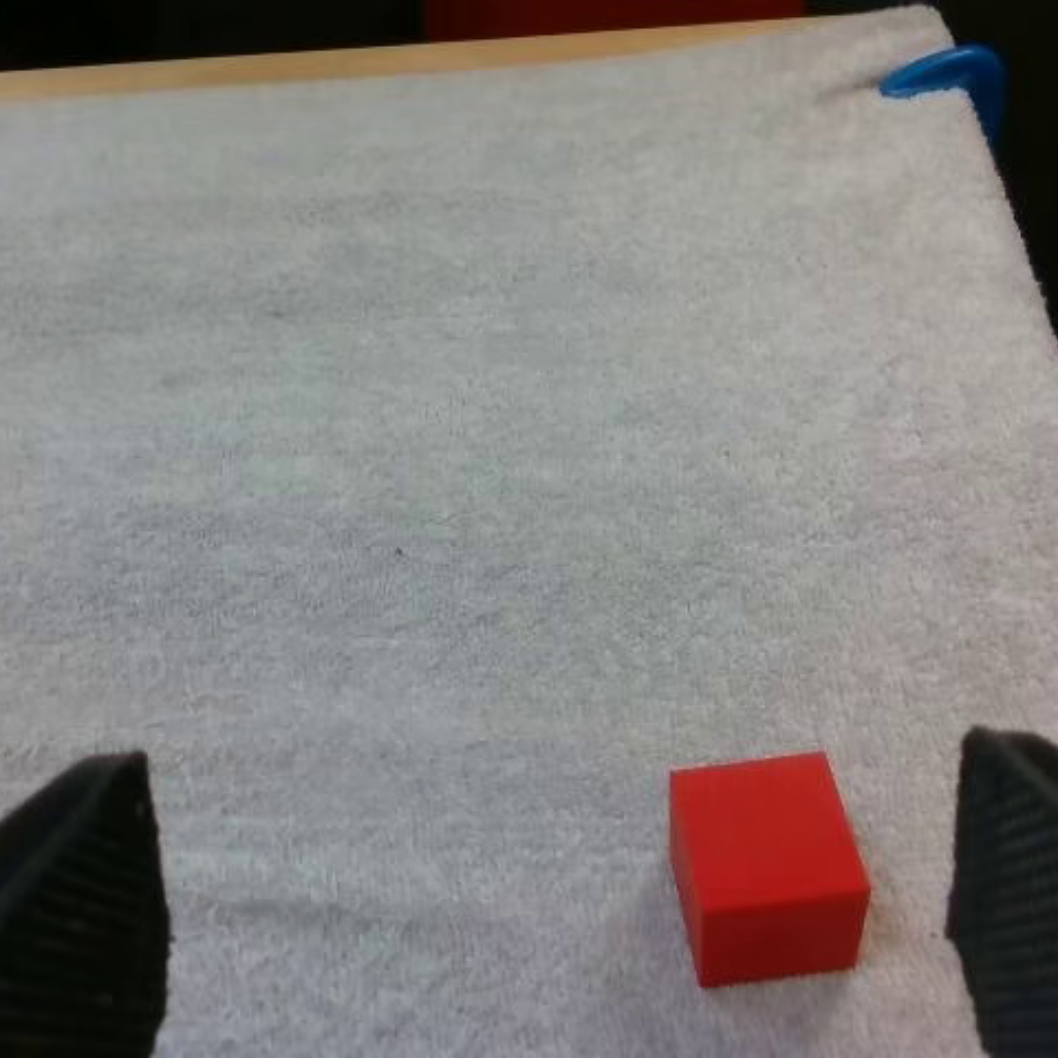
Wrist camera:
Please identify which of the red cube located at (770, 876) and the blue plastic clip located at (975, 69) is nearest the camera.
red cube
